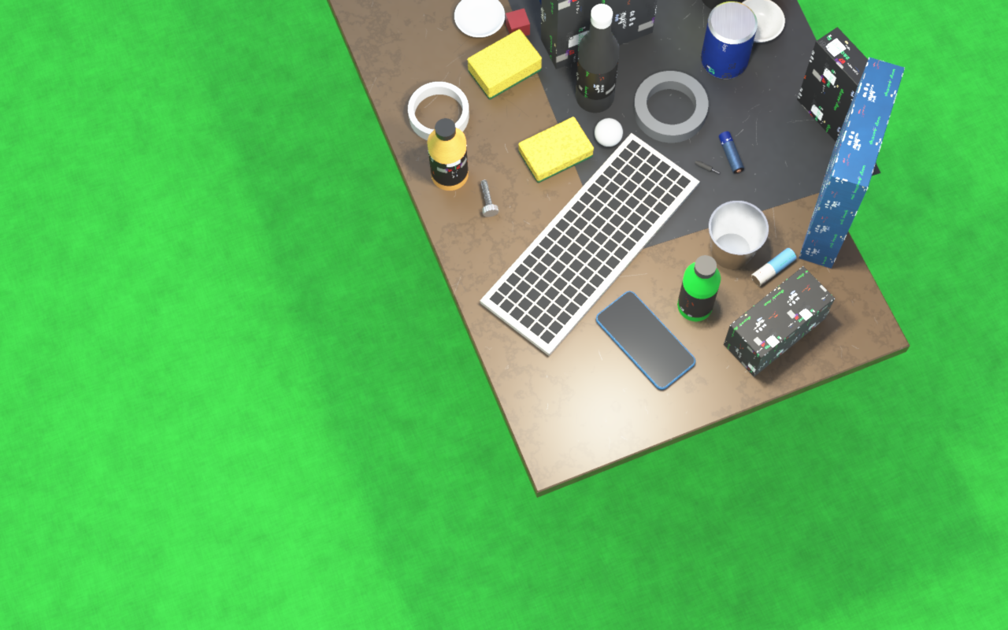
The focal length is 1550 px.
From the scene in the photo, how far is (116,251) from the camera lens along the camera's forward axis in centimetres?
315.5

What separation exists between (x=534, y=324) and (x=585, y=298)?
86 millimetres

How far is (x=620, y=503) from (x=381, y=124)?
94.6 cm

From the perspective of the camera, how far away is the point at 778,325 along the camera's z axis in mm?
2175

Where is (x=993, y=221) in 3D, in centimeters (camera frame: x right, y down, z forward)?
(99.4, -18.9, 315.5)

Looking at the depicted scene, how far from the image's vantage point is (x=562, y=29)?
2324mm

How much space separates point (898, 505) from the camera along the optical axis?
9.637 ft

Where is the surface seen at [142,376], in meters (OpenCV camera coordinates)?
(-0.711, 0.120, 3.053)

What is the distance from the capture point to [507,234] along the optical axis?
7.613 ft

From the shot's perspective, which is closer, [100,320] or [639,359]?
[639,359]

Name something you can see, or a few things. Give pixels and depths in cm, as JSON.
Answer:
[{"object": "cup", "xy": [736, 233], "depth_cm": 231.0}, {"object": "bottle", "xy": [598, 63], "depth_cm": 226.3}]

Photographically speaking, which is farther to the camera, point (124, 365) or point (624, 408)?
point (124, 365)

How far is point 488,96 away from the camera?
2398 mm

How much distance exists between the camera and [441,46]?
2.444 m

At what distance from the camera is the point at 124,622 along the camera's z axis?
2.872 metres

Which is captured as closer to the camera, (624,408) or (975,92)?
(624,408)

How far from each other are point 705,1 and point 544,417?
73.6 cm

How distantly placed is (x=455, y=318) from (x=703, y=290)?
0.998m
